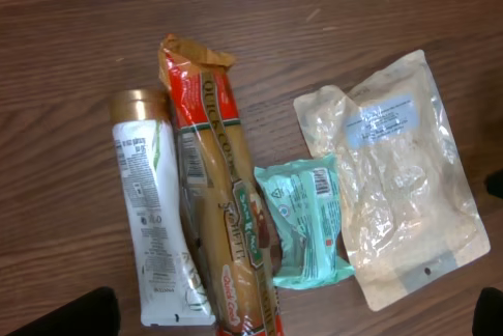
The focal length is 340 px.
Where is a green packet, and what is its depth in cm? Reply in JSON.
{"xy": [300, 182], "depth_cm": 32.2}
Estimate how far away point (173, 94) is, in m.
0.257
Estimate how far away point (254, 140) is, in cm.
33.9
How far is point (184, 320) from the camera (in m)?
0.309
